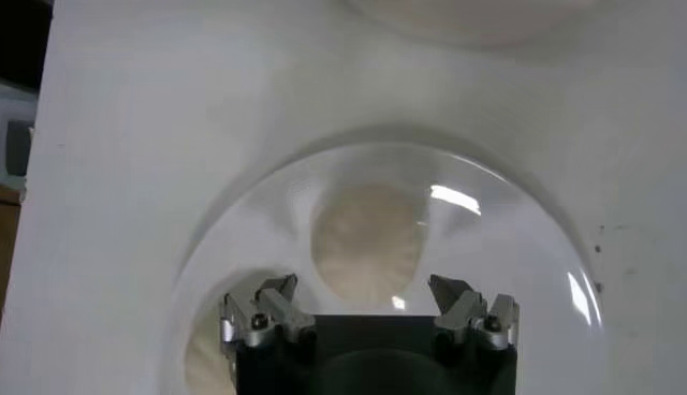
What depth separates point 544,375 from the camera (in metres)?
0.260

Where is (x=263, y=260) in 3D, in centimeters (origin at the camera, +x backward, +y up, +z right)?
(-25.8, -4.5, -6.2)

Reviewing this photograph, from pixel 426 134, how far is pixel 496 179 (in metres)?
0.062

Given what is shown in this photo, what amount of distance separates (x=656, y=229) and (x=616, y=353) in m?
0.102

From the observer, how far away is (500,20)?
0.897 ft

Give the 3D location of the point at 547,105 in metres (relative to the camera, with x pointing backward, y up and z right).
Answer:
(-0.275, 0.073, 0.158)

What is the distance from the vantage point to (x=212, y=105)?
0.881ft

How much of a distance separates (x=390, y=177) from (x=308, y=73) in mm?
103

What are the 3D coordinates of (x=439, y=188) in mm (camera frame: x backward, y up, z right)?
(-254, 8, 66)

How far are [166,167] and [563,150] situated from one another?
30.6cm

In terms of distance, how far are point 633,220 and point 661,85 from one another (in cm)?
11.0

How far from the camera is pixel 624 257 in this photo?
0.891ft

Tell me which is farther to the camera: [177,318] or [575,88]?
[575,88]

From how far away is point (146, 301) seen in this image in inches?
10.26

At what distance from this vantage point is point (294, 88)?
271mm

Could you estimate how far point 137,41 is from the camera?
270 mm

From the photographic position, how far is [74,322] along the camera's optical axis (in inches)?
10.18

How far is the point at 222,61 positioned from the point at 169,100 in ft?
0.166

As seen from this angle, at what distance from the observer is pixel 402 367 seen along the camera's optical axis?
0.130m

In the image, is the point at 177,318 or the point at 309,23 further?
the point at 309,23
